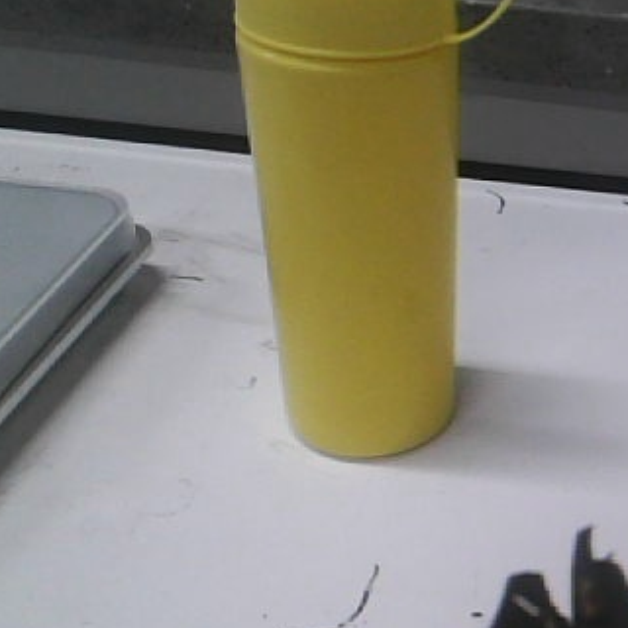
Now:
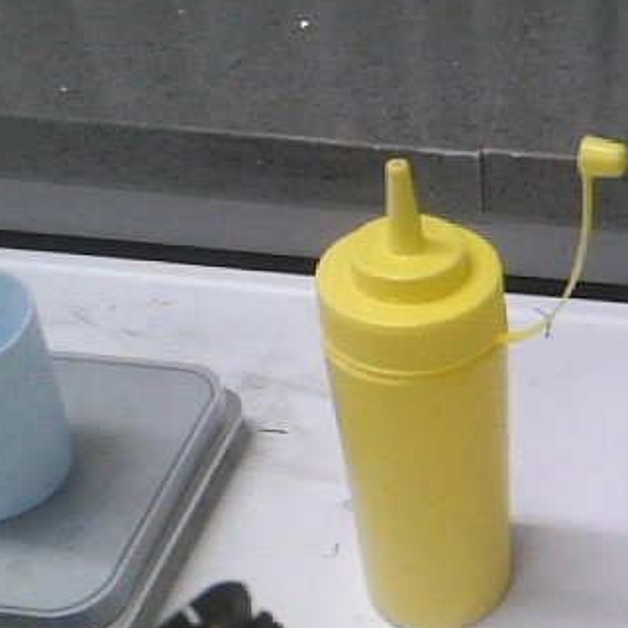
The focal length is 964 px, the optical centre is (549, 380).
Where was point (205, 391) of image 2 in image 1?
[108, 210]
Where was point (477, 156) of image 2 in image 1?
hidden
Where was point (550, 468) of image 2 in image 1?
[501, 321]
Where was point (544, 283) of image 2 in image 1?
[498, 169]
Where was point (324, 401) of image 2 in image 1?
[250, 256]
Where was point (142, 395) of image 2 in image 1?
[35, 211]
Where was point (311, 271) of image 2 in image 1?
[243, 151]
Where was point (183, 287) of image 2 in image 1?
[98, 156]
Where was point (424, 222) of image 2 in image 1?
out of view
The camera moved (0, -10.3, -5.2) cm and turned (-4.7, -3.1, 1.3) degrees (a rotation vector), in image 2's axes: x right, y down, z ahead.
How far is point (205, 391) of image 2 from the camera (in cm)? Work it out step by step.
Same point in image 1: (108, 210)
Lens distortion: small
With the camera's turn undone = (108, 210) rotated by (4.7, 3.1, -1.3) degrees = (158, 142)
Shift in y = 142 - 391 = -249 px
Pixels from centre = 142 - 380 = -238 px
Depth = (focal length * move down - pixels from centre * move ahead) / shift = (964 * (-10.3) - (-238) * (-5.2)) / (-249) = (-9929.2 - 1237.6) / (-249) = -11166.8 / (-249) = 44.8 cm
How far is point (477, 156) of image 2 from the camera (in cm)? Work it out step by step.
Same point in image 1: hidden, so can't triangulate
Estimated depth ≈ 51.3 cm
